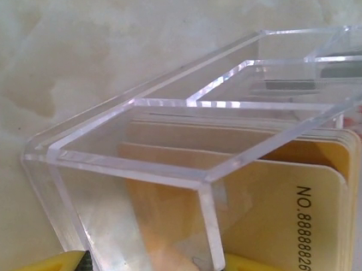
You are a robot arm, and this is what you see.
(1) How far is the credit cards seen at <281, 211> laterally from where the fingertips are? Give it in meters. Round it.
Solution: 0.03 m to the right
